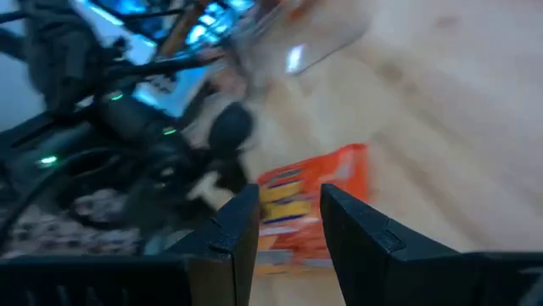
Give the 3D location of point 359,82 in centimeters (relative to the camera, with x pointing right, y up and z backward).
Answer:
(10.5, 8.3, -32.2)

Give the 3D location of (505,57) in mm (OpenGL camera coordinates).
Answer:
(184, 74, -213)

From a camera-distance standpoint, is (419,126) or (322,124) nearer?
(419,126)

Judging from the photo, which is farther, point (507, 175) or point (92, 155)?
point (92, 155)

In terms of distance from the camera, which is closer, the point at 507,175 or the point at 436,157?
the point at 507,175

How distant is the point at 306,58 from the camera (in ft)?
1.407

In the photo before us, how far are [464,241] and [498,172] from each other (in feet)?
0.174

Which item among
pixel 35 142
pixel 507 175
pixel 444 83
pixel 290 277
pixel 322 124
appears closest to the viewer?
pixel 507 175

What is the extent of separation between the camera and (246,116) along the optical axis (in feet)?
0.875

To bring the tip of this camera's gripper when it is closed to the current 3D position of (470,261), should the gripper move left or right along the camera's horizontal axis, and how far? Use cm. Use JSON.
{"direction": "right", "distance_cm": 2.0}

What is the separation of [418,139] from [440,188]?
1.89 inches

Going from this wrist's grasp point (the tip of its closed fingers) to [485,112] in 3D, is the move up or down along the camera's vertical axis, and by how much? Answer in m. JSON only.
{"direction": "up", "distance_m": 0.049}

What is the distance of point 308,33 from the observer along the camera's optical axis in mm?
456

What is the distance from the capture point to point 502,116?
0.198 m

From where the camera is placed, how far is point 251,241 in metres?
0.077

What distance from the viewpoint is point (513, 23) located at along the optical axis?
0.218 m

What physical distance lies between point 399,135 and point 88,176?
277mm

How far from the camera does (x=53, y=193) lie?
21.7cm

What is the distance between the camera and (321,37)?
16.51 inches

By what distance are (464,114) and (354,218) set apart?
20.0cm

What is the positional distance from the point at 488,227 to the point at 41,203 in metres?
0.327

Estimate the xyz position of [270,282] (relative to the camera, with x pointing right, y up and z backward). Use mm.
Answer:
(2, -141, -301)

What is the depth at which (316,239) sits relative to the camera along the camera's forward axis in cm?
24.3

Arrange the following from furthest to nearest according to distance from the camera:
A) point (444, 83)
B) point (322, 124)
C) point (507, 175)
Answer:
point (322, 124) > point (444, 83) > point (507, 175)

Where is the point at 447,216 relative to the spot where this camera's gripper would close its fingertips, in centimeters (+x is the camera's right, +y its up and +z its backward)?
(12.0, -2.7, -9.0)

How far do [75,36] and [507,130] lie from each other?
35.4cm

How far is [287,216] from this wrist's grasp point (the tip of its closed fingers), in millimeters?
167
